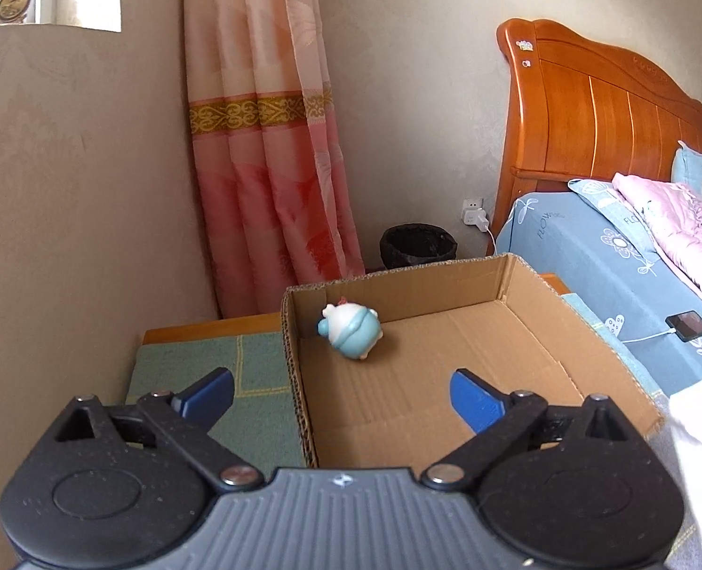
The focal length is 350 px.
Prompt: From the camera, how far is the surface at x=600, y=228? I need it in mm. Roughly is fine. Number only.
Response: 847

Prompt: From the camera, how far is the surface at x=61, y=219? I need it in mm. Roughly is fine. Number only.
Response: 219

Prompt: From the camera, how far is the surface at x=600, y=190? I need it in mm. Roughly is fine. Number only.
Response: 912

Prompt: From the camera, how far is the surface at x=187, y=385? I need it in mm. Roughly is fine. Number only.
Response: 304

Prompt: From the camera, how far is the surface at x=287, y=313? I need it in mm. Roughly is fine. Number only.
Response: 288

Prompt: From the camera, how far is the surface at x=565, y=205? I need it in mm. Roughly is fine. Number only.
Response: 958

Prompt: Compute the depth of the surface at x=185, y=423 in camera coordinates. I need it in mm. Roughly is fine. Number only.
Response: 76

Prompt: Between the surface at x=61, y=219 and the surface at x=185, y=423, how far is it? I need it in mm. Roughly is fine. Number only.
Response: 265

